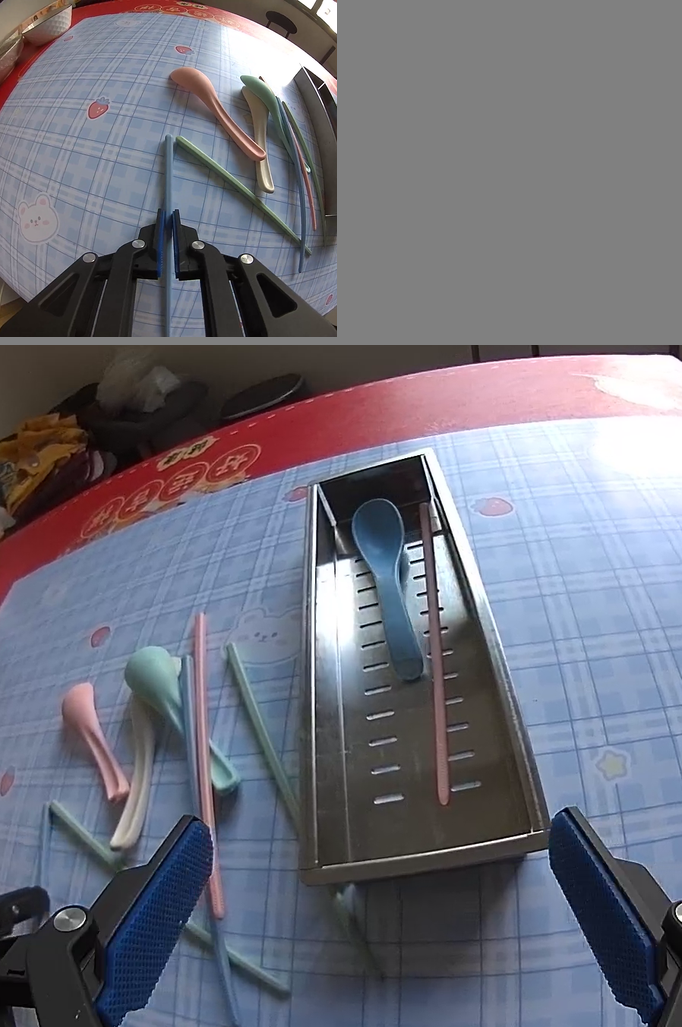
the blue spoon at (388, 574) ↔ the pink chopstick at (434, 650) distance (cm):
6.1
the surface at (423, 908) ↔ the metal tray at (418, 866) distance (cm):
4.2
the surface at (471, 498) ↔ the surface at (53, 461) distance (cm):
95.1
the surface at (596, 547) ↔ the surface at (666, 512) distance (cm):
7.6
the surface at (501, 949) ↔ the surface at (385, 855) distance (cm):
6.8
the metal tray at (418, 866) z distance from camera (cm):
15.9
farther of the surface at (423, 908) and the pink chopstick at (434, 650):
pink chopstick at (434, 650)
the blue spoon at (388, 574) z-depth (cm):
28.0
